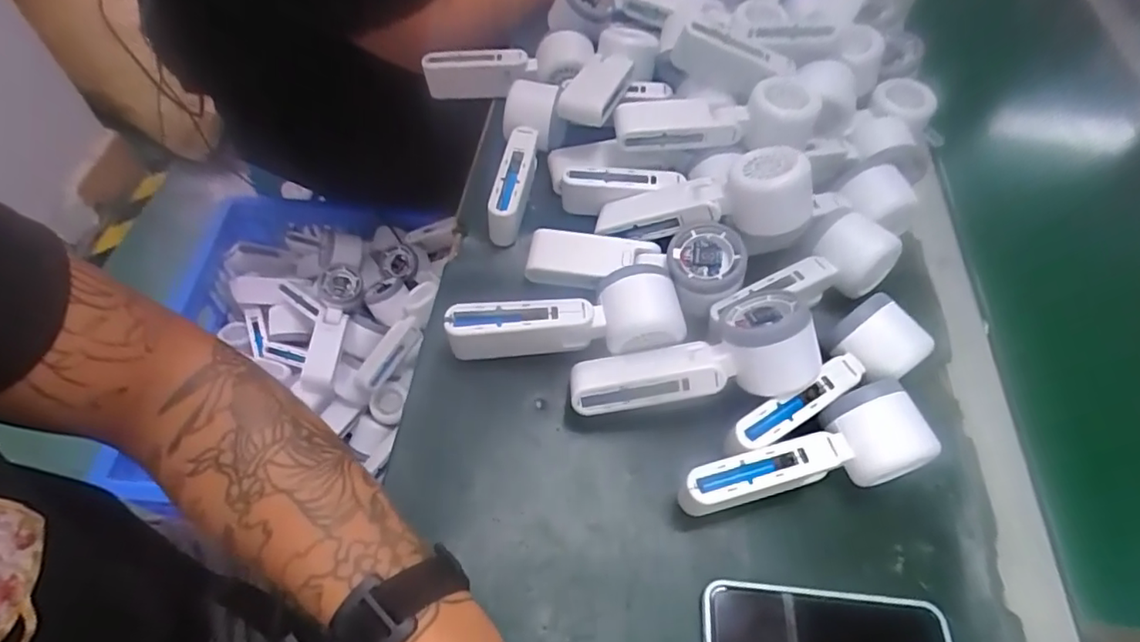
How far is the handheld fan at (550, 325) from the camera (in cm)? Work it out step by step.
Endpoints: (450, 346), (678, 300)
Actual size ≈ 16.8 cm
Size in the image = √((678 − 450)² + (346 − 300)²) = 233 px
Focal length ≈ 590 px
Depth = focal length × actual size / size in the image = 590 × 16.8 / 233 = 42.5 cm
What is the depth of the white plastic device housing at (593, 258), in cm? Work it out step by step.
Endpoints: (525, 269), (746, 269)
Actual size ≈ 17.0 cm
Size in the image = 746 − 525 = 221 px
Depth = focal length × actual size / size in the image = 590 × 17.0 / 221 = 45.4 cm
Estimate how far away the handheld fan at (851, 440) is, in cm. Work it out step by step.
Endpoints: (684, 512), (920, 411)
Actual size ≈ 16.5 cm
Size in the image = √((920 − 684)² + (512 − 411)²) = 257 px
Depth = focal length × actual size / size in the image = 590 × 16.5 / 257 = 37.9 cm
